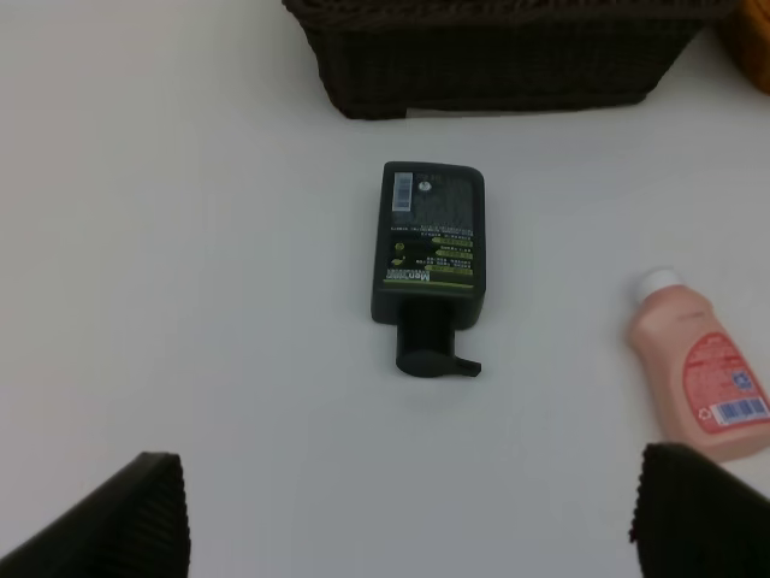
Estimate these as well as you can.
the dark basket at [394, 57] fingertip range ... 391mm
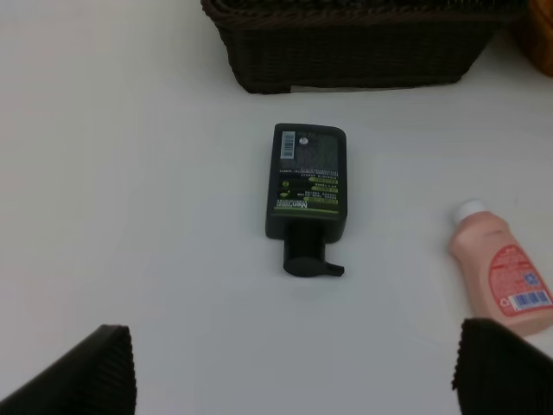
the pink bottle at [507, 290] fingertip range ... 299mm
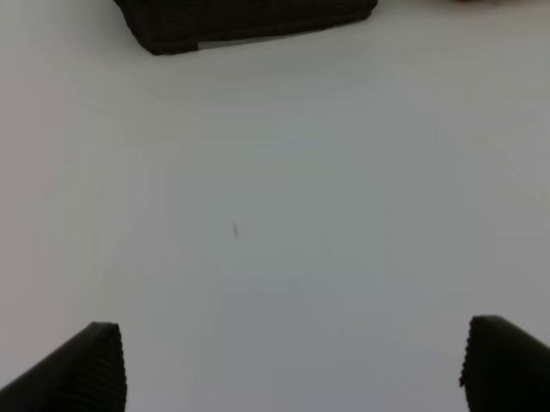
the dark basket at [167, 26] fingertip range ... 398mm
